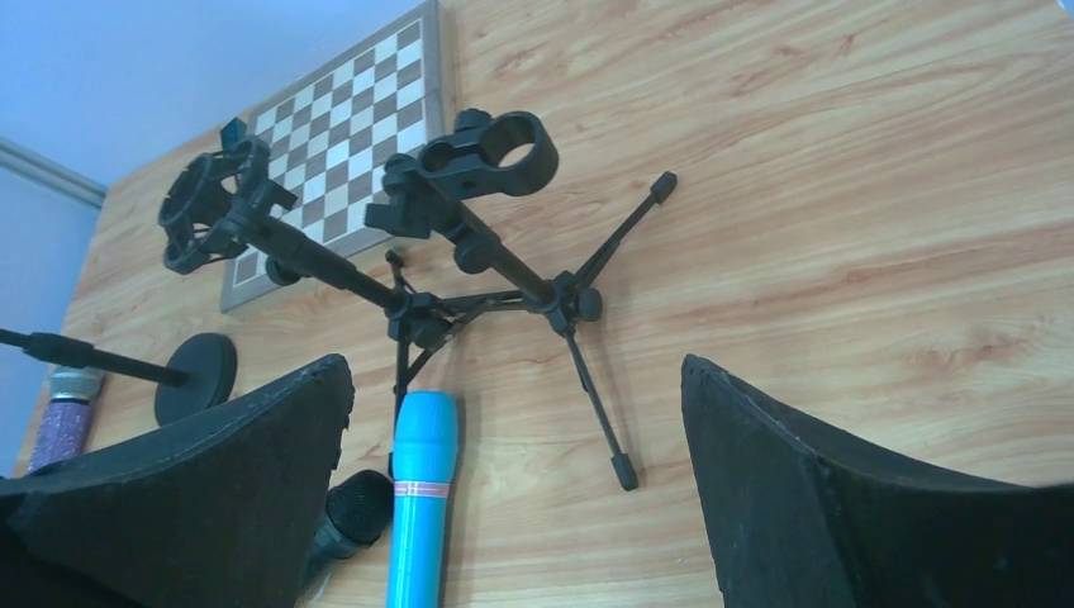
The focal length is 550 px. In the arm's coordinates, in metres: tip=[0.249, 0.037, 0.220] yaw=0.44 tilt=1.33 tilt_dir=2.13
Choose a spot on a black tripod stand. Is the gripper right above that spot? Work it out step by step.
Black tripod stand: at (452, 174)
Where the gripper would land: (684, 463)
Offset right in the image ≈ -0.037 m
Offset up in the image ≈ 0.089 m
Image right, in the arm's axes = (cos(yaw), sin(yaw)) = (cos(0.44), sin(0.44)) = (0.905, 0.426)
Image up, in the arm's axes = (-sin(yaw), cos(yaw)) = (-0.426, 0.905)
Move = offset right × image right + offset up × image up = -0.037 × (0.905, 0.426) + 0.089 × (-0.426, 0.905) = (-0.071, 0.065) m
New position = tip + move = (0.249, 0.037) + (-0.071, 0.065) = (0.178, 0.102) m
Distance to move = √((-0.071)² + 0.065²) = 0.096 m
Lined up (within 0.02 m)? 0.096 ≥ 0.02, so no
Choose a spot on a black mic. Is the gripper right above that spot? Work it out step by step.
Black mic: at (360, 500)
Where the gripper would land: (684, 463)
Offset right in the image ≈ -0.217 m
Offset up in the image ≈ -0.016 m
Image right, in the arm's axes = (cos(yaw), sin(yaw)) = (cos(0.44), sin(0.44)) = (0.905, 0.426)
Image up, in the arm's axes = (-sin(yaw), cos(yaw)) = (-0.426, 0.905)
Move = offset right × image right + offset up × image up = -0.217 × (0.905, 0.426) + (-0.016) × (-0.426, 0.905) = (-0.190, -0.107) m
New position = tip + move = (0.249, 0.037) + (-0.190, -0.107) = (0.059, -0.070) m
Distance to move = √((-0.190)² + (-0.107)²) = 0.218 m
Lined up (within 0.02 m)? 0.218 ≥ 0.02, so no
